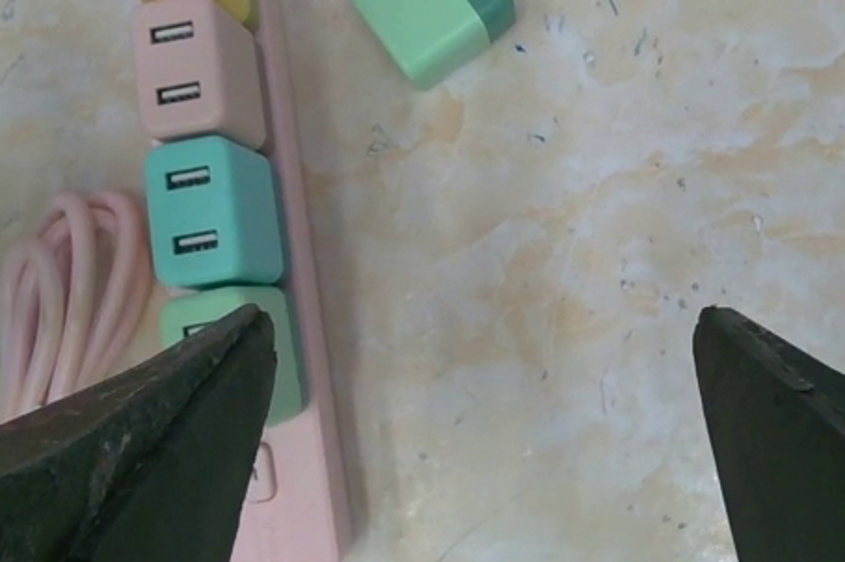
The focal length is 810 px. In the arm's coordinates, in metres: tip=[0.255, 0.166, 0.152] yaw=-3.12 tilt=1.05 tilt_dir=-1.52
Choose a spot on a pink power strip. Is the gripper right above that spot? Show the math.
Pink power strip: pixel (293, 535)
Spot straight below the gripper: (517, 338)
Gap right in the picture ≈ -0.069 m
Gap up in the picture ≈ -0.062 m
Picture right, in the arm's axes = (cos(yaw), sin(yaw)) = (cos(-3.12), sin(-3.12)) = (-1.000, -0.022)
Picture up, in the arm's axes = (-sin(yaw), cos(yaw)) = (0.022, -1.000)
Move = gap right × picture right + gap up × picture up = -0.069 × (-1.000, -0.022) + (-0.062) × (0.022, -1.000) = (0.068, 0.064) m
Target = tip + move = (0.255, 0.166) + (0.068, 0.064) = (0.323, 0.230) m
Length of the move = √(0.068² + 0.064²) = 0.093 m
Lined up (within 0.02 m)? 0.093 ≥ 0.02, so no
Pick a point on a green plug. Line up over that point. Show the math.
Green plug: pixel (436, 4)
Spot straight below the gripper: (517, 338)
Gap right in the picture ≈ -0.027 m
Gap up in the picture ≈ 0.111 m
Picture right, in the arm's axes = (cos(yaw), sin(yaw)) = (cos(-3.12), sin(-3.12)) = (-1.000, -0.022)
Picture up, in the arm's axes = (-sin(yaw), cos(yaw)) = (0.022, -1.000)
Move = gap right × picture right + gap up × picture up = -0.027 × (-1.000, -0.022) + 0.111 × (0.022, -1.000) = (0.029, -0.110) m
Target = tip + move = (0.255, 0.166) + (0.029, -0.110) = (0.284, 0.056) m
Length of the move = √(0.029² + (-0.110)²) = 0.114 m
Lined up to begin with (within 0.02 m)? 0.114 ≥ 0.02, so no
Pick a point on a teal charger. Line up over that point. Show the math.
Teal charger: pixel (216, 237)
Spot straight below the gripper: (517, 338)
Gap right in the picture ≈ -0.079 m
Gap up in the picture ≈ 0.026 m
Picture right, in the arm's axes = (cos(yaw), sin(yaw)) = (cos(-3.12), sin(-3.12)) = (-1.000, -0.022)
Picture up, in the arm's axes = (-sin(yaw), cos(yaw)) = (0.022, -1.000)
Move = gap right × picture right + gap up × picture up = -0.079 × (-1.000, -0.022) + 0.026 × (0.022, -1.000) = (0.080, -0.024) m
Target = tip + move = (0.255, 0.166) + (0.080, -0.024) = (0.335, 0.142) m
Length of the move = √(0.080² + (-0.024)²) = 0.084 m
Lined up to begin with (within 0.02 m)? 0.084 ≥ 0.02, so no
